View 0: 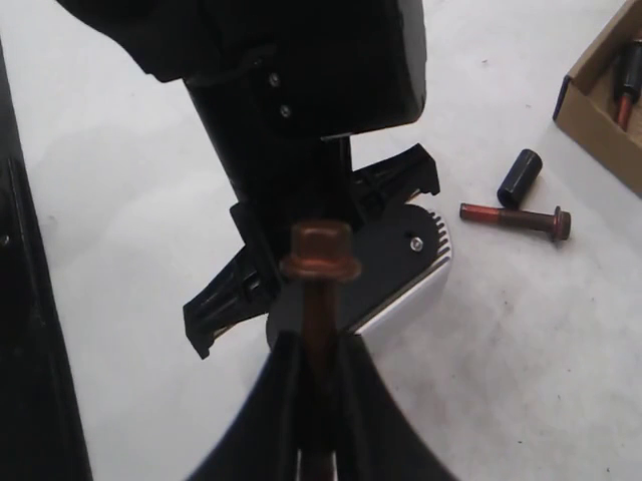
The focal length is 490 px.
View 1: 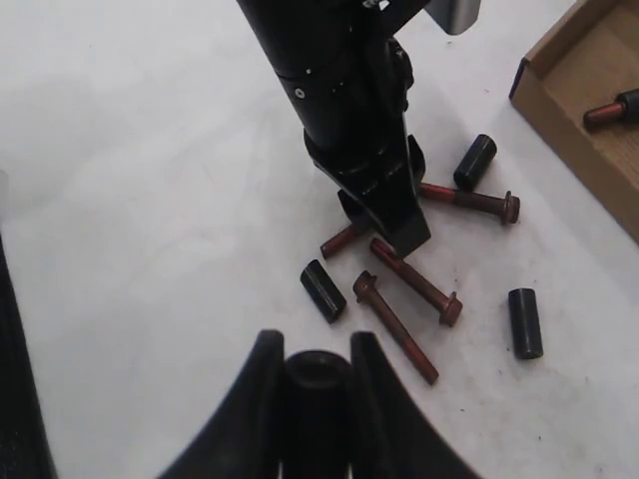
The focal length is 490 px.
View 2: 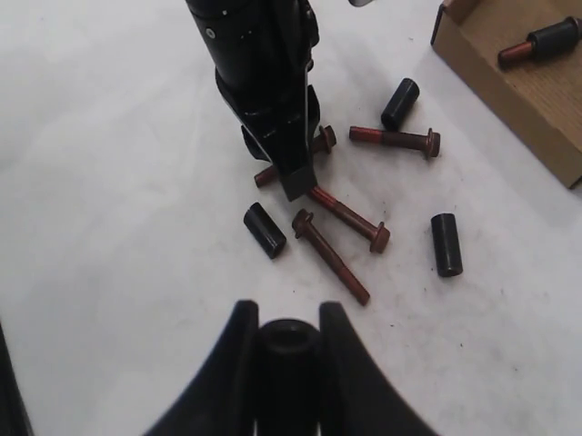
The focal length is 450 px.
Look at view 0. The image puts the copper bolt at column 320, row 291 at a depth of 11.1 centimeters.
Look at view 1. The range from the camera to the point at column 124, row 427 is 30.6 centimeters.
